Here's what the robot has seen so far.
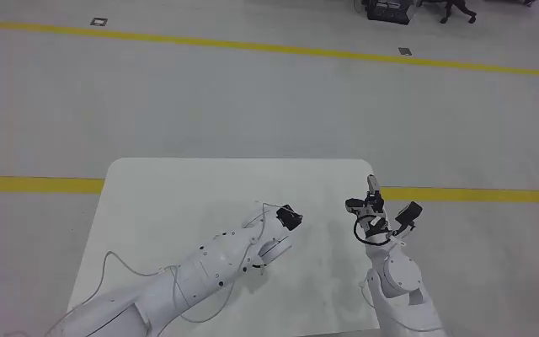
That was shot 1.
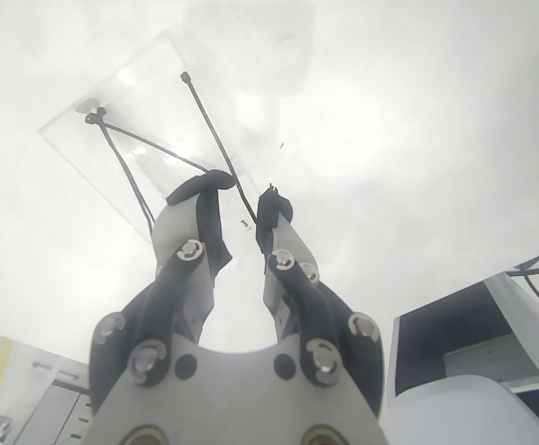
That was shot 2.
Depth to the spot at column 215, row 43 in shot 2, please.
11.9 centimeters.
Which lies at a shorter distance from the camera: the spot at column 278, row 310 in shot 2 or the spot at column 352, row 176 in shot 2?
The spot at column 278, row 310 in shot 2.
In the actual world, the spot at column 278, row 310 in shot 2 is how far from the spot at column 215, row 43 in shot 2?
14.1 centimeters.
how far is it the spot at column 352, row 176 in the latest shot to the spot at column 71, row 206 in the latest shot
24.6 centimeters.
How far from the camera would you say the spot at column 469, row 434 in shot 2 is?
28.1 centimeters.
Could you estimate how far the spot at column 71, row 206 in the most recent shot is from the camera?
19.1 centimeters.
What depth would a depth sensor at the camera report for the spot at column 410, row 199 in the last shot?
18.6 centimeters.
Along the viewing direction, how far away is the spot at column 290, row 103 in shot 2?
14.1 centimeters.
